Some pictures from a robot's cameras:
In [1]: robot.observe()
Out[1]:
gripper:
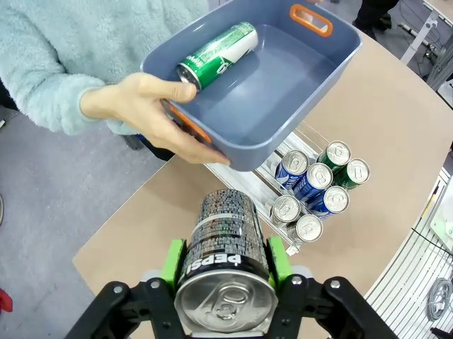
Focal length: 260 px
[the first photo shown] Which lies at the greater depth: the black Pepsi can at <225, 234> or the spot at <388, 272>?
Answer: The spot at <388, 272> is further.
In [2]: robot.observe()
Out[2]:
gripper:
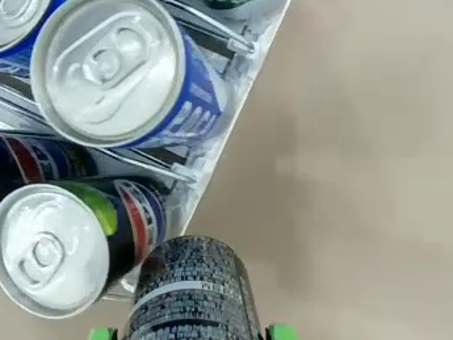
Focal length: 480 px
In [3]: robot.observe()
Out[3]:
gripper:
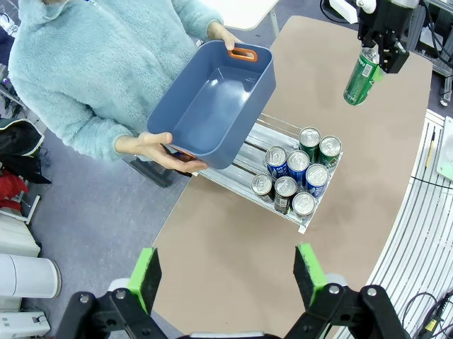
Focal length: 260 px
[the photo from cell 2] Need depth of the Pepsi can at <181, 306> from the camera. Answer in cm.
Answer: It's roughly 13.4 centimetres from the lens.
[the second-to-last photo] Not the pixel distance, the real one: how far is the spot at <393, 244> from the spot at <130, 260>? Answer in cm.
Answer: About 16.5 centimetres, straight-line.
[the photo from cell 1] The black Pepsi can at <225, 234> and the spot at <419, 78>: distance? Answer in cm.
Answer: 94.6 centimetres or so.
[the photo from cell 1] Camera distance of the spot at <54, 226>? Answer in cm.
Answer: It's roughly 149.3 centimetres from the lens.
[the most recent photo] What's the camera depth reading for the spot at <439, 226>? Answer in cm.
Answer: That's 62.6 centimetres.
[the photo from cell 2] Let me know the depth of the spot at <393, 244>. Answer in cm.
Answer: It's roughly 27.5 centimetres from the lens.
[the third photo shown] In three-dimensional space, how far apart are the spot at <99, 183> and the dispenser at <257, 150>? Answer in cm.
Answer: approx 178.9 centimetres
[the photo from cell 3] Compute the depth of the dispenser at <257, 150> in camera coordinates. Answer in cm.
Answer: Maybe 74.8 centimetres.
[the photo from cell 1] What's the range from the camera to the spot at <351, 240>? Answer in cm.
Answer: Roughly 55.4 centimetres from the viewpoint.
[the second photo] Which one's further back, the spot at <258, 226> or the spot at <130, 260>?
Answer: The spot at <258, 226> is deeper.
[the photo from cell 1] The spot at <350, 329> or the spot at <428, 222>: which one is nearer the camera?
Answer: The nearer one is the spot at <350, 329>.
